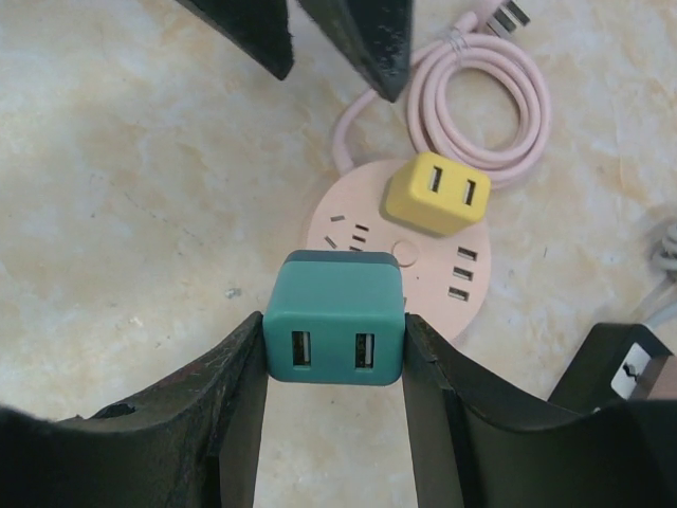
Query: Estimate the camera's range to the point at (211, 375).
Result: It's 0.09m away.
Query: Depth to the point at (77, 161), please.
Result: I'd estimate 0.24m.
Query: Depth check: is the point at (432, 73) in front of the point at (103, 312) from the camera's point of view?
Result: no
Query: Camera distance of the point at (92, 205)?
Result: The camera is 0.24m from the point at (92, 205).
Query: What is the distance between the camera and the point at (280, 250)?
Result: Depth: 0.26m.
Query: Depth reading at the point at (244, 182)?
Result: Around 0.26m.
